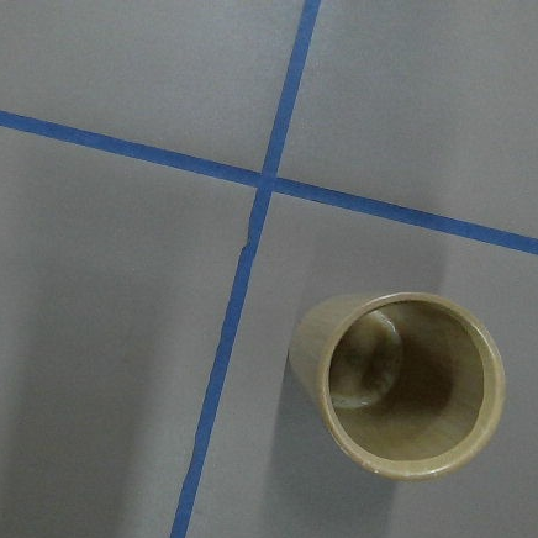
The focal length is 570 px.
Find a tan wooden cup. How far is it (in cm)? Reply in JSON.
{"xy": [411, 384], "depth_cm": 35.7}
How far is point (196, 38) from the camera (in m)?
0.379
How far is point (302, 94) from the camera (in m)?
0.378
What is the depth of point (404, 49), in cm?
37.7
